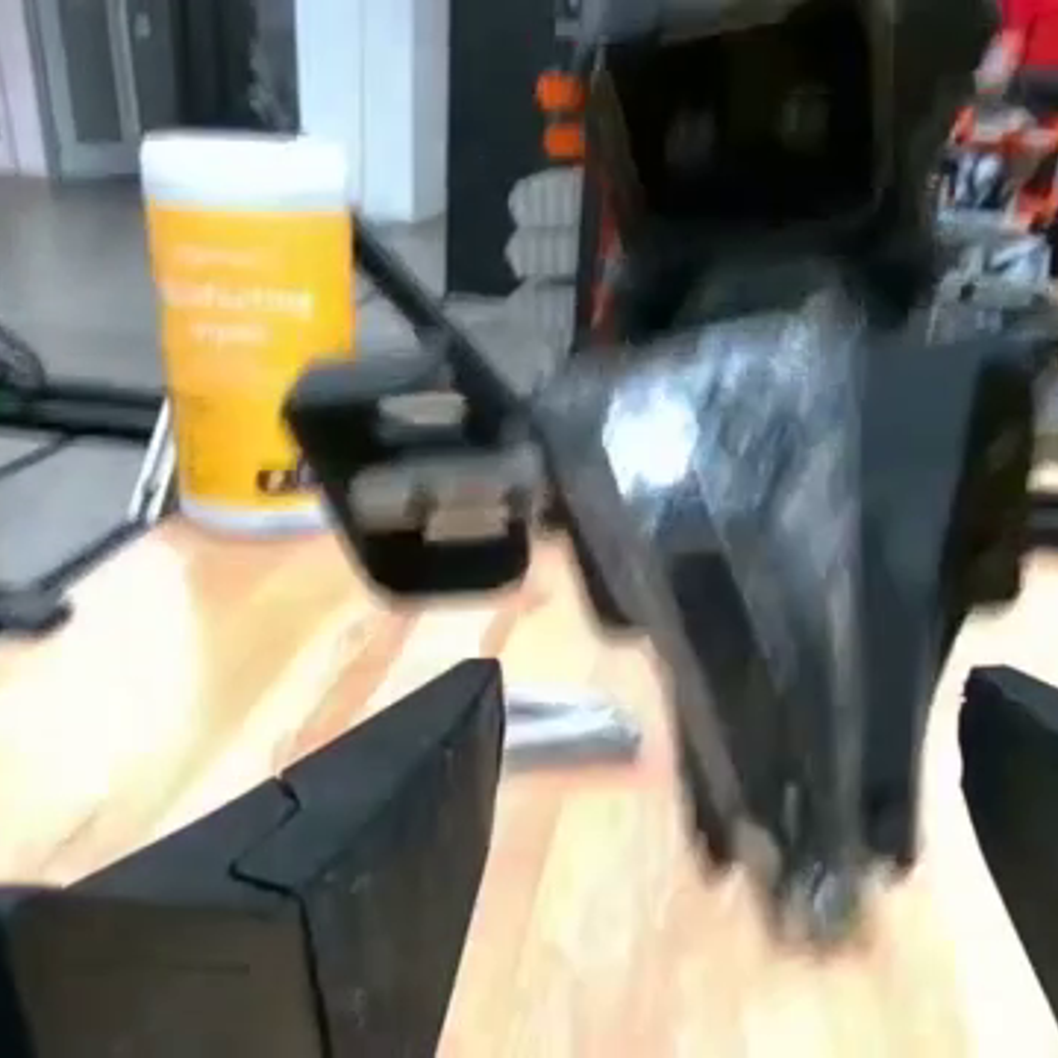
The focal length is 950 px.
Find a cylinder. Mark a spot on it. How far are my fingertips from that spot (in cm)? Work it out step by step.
Where the fingertips would meet: at (723, 694), depth ≈ 10.9 cm
Cylinder: at (245, 192), depth ≈ 48.0 cm
Forward = object depth - fingertip depth = 48.0 - 10.9 = 37.1 cm
Right of the fingertips ≈ -20.7 cm
Down from the fingertips ≈ -19.2 cm
Distance = √(forward² + right² + down²) = √(37.1² + (-20.7)² + (-19.2)²) = 46.6 cm
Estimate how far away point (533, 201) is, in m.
2.630
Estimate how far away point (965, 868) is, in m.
0.354
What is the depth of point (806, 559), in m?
0.102
